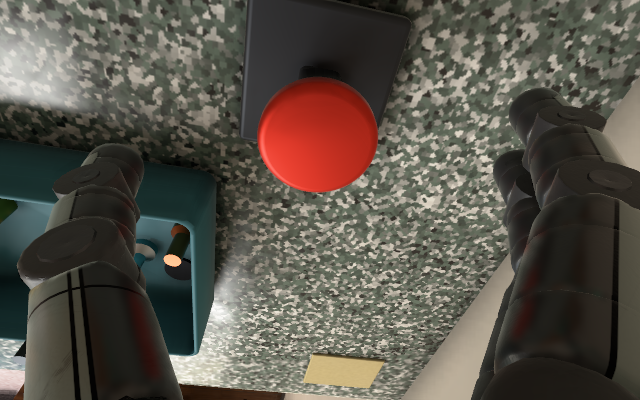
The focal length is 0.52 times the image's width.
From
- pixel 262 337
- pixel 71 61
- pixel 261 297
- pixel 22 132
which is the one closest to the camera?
pixel 71 61

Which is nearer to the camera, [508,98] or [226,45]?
[226,45]

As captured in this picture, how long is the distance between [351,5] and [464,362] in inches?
13.57

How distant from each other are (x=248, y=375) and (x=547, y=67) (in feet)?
1.470

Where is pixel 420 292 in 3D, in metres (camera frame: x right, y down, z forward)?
(0.101, 0.093, 0.344)

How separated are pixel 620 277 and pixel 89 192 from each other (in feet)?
0.390

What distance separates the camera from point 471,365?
0.340 metres

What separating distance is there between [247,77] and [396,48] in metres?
0.087

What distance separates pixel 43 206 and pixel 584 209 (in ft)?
1.110

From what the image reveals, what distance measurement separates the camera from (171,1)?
19.1cm

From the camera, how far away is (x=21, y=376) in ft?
6.400

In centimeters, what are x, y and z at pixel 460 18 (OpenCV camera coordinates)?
(8.1, -10.4, 19.8)

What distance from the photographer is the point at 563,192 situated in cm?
6.9

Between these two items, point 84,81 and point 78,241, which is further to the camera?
point 84,81

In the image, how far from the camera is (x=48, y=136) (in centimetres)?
24.0

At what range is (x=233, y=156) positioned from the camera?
25.0cm

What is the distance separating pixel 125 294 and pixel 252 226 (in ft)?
0.729

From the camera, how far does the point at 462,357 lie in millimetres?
357

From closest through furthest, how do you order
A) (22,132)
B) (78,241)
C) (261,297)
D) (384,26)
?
(78,241) < (384,26) < (22,132) < (261,297)

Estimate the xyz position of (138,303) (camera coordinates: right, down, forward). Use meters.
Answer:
(-0.037, 0.021, 0.069)

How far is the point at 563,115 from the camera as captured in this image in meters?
0.094

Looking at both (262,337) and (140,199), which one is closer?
(140,199)

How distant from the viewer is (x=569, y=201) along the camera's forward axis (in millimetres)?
65
